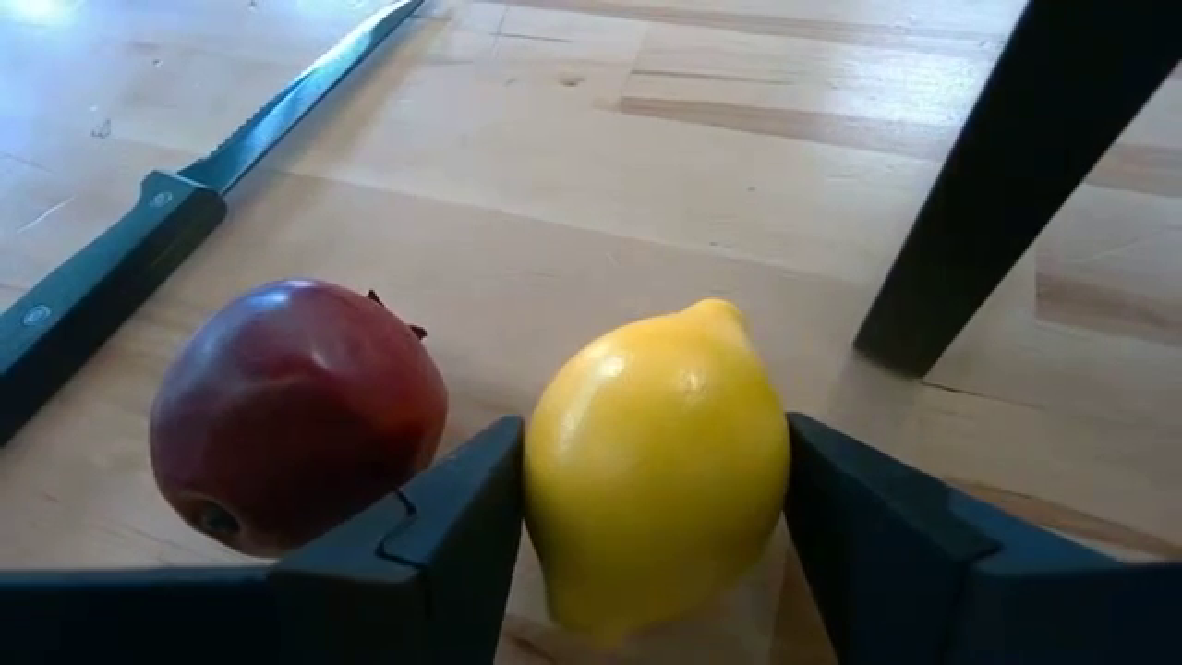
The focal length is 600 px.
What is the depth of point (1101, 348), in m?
0.13
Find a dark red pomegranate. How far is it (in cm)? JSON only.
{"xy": [296, 416], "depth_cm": 9.1}
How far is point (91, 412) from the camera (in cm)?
14.2
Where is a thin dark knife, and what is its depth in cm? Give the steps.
Position in the image: (128, 241)
Opposite edges: (155, 170), (214, 228)
Apparent size = √((214 - 155)² + (228 - 170)²) = 83 px
Real size ≈ 2.2 cm
Distance = focal length · real size / apparent size = 600 · 2.2 / 83 = 15.9 cm
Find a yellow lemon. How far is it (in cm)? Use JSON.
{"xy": [658, 460], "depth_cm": 8.2}
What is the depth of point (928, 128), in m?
0.17
